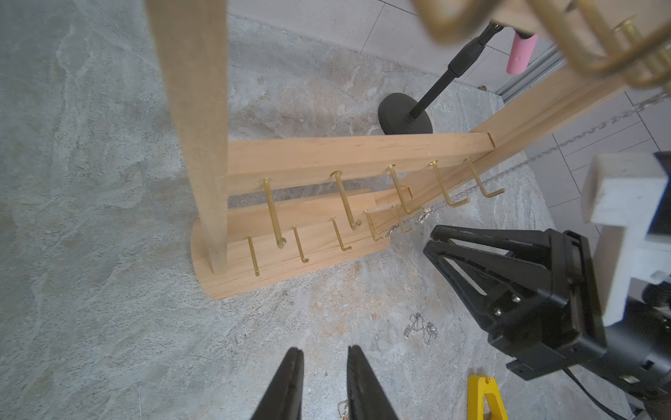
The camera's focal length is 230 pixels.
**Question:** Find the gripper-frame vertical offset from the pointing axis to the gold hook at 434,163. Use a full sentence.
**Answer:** The end-effector-frame vertical offset from the gripper line to the gold hook at 434,163 comes out to 47 mm up.

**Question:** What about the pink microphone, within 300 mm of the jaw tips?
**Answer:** No.

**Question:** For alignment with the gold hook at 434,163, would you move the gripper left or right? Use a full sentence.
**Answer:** The side of the gripper that the gold hook at 434,163 is on is the right.

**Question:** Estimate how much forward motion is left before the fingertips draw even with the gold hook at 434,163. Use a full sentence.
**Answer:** Projected onto the approach axis, the distance from the fingertips to the gold hook at 434,163 comes to 97 mm.

